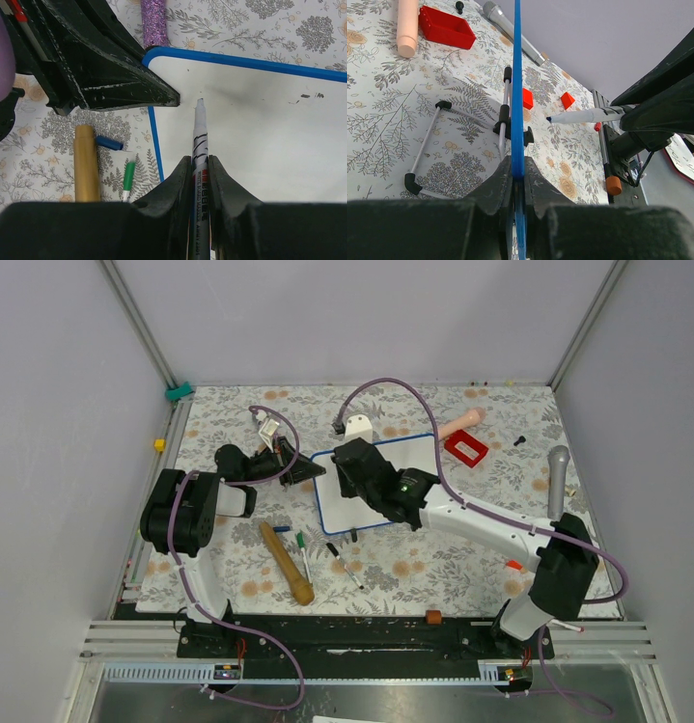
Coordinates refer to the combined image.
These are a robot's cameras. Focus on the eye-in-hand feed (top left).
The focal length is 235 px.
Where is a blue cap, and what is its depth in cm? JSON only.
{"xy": [109, 143], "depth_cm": 35.7}
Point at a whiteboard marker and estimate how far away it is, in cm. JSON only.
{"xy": [199, 132], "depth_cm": 15.2}
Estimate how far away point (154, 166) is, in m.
0.354
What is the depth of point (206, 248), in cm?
10.0
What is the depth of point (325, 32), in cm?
36.0
